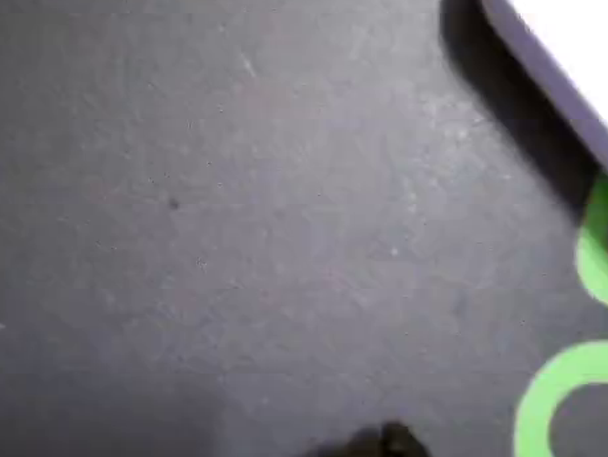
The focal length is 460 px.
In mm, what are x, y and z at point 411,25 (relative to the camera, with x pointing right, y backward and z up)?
(20, -87, 38)

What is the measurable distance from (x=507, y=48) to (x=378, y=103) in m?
0.027

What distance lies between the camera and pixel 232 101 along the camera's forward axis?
0.086 m

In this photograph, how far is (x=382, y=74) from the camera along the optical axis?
8.7cm

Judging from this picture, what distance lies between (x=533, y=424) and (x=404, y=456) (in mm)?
29

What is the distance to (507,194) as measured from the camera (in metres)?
0.086

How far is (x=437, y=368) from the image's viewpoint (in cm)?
8.5

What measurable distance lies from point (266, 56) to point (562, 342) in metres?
0.077

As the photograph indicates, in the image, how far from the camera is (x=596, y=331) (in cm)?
8.6

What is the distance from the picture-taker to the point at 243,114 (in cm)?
8.6

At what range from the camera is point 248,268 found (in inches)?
3.35

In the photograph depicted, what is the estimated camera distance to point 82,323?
84 millimetres

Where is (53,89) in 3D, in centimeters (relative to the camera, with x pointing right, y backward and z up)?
(-4.4, -8.5, 2.4)

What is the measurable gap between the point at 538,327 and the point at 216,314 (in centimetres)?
6.1

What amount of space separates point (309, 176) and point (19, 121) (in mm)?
52

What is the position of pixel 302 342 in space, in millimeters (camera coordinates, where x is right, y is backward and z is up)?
(0, -85, -21)

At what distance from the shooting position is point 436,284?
86 mm

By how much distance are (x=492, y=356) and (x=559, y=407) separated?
1.7 cm
